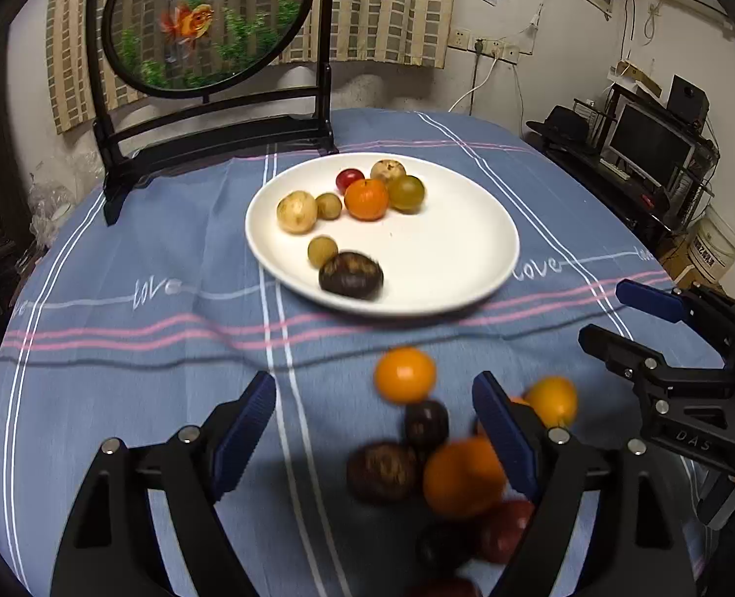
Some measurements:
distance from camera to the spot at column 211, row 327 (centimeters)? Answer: Approx. 19.6 centimeters.
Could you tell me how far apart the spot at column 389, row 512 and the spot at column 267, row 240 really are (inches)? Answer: Approx. 8.9 inches.
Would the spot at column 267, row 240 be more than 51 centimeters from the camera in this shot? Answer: Nope.
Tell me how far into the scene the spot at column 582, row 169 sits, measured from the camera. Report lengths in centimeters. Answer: Approx. 87.5 centimeters.
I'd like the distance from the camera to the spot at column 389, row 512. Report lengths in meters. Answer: Approx. 0.136 meters.
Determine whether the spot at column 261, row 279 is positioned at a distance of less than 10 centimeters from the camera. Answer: Nope.
